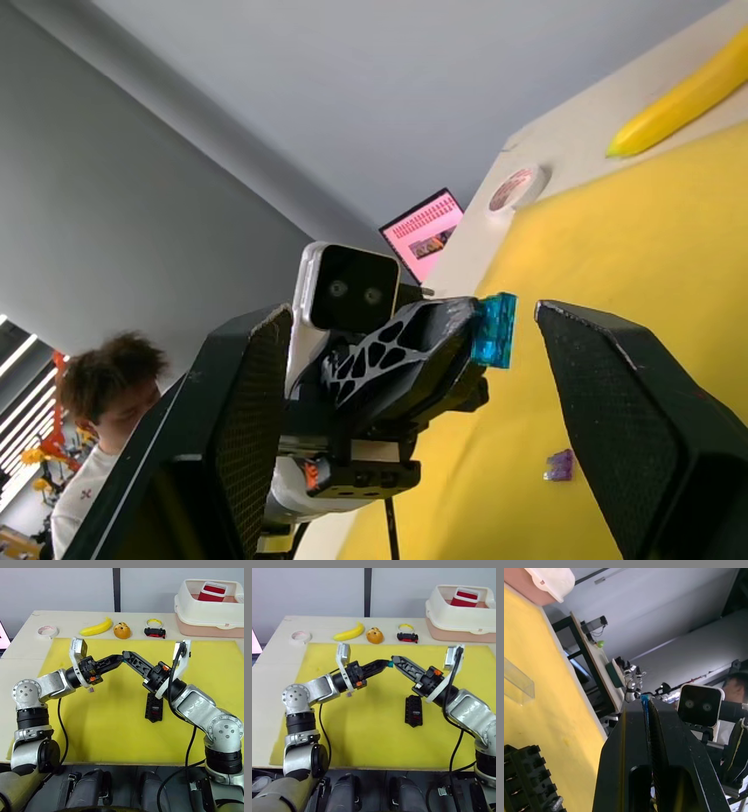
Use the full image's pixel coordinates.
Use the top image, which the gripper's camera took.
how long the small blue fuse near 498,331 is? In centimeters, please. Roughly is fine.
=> Around 2 cm
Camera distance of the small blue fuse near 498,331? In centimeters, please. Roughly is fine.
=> Around 11 cm
